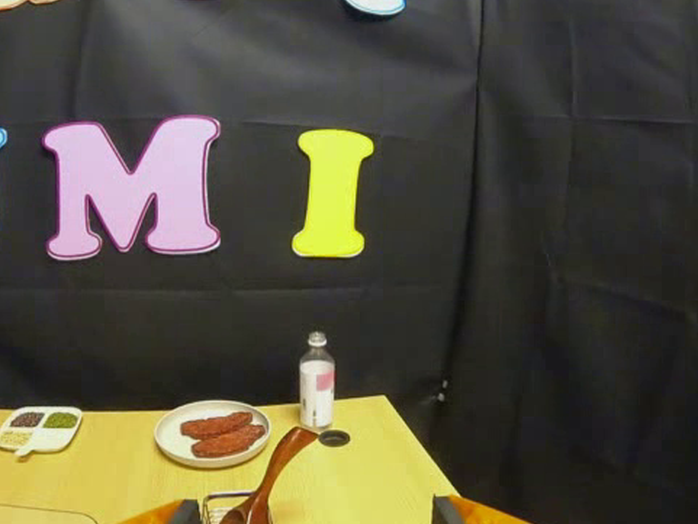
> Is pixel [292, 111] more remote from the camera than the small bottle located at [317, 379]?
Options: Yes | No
Yes
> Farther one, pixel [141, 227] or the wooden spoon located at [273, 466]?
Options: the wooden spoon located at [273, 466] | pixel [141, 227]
pixel [141, 227]
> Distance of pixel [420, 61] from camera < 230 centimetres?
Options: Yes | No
Yes
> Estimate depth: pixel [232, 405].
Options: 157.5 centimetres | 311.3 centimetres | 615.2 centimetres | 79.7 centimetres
79.7 centimetres
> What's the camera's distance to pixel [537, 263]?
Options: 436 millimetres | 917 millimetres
917 millimetres
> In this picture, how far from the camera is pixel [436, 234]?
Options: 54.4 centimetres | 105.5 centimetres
105.5 centimetres
